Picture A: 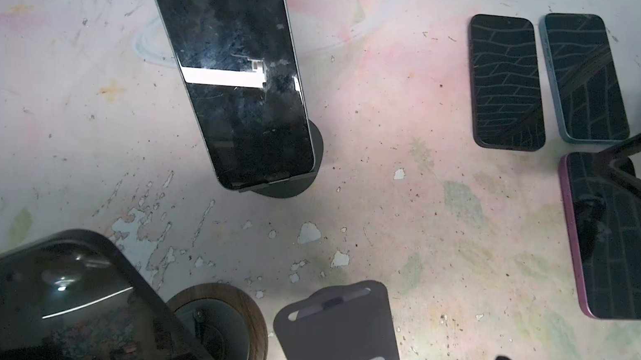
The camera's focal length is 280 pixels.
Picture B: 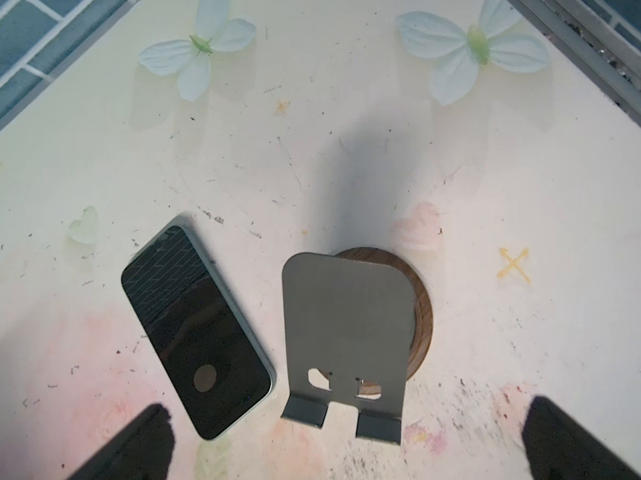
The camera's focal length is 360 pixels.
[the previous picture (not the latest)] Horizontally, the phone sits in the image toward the right.
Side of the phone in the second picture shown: left.
